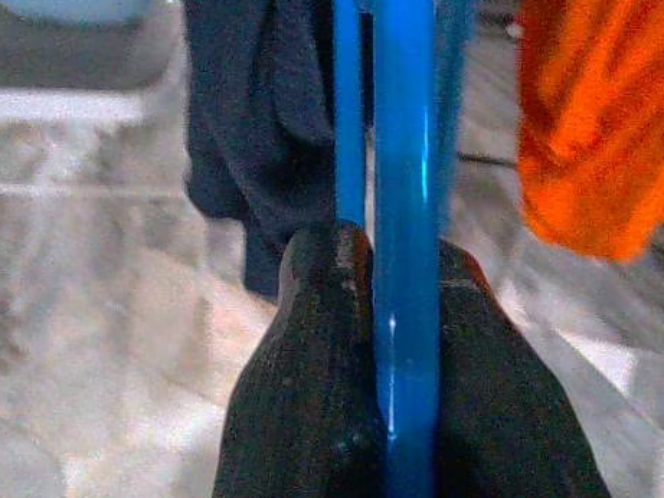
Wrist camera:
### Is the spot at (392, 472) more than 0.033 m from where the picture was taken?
yes

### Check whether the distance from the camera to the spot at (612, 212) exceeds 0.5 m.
yes

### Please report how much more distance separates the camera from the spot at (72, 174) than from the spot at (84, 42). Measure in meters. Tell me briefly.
Around 0.370 m deeper.

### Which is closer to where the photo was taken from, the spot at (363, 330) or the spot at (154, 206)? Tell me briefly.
The spot at (363, 330) sits closer.

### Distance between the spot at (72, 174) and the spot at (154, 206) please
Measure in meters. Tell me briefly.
Best guess: 0.207 m.

